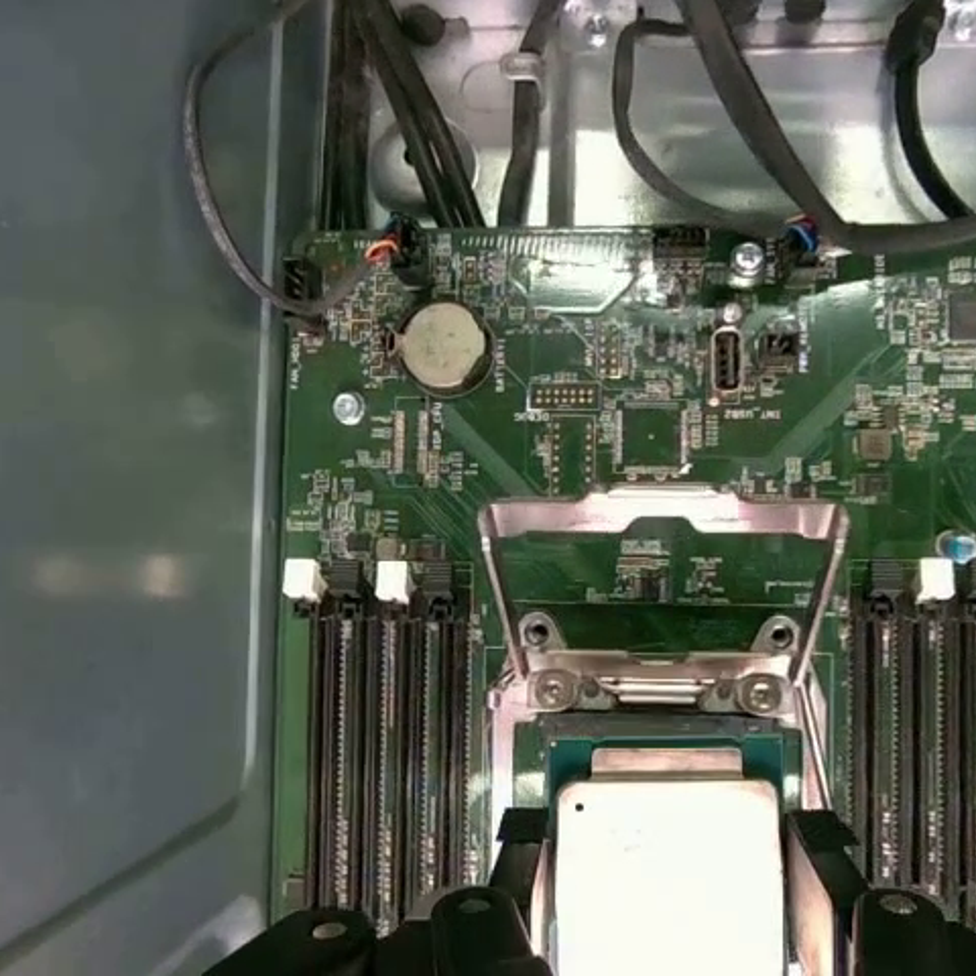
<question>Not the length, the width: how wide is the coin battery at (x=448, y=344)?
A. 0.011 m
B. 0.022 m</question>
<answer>B. 0.022 m</answer>
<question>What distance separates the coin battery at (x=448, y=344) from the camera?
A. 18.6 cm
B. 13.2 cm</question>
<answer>A. 18.6 cm</answer>
